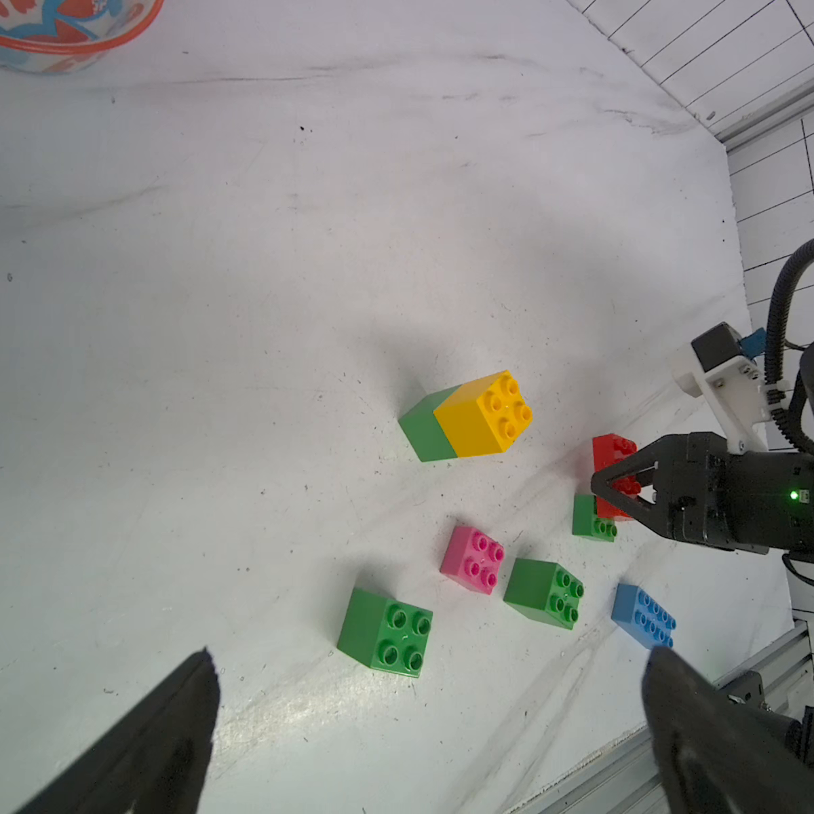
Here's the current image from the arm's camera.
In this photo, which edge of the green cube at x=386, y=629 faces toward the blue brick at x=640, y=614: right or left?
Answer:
right
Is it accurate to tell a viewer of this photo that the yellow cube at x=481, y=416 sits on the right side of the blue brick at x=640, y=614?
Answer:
no
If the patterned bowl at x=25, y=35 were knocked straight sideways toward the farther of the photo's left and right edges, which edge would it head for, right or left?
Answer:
right
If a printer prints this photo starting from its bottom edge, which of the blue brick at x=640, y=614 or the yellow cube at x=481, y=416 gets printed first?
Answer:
the blue brick
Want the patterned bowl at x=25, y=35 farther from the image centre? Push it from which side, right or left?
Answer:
right
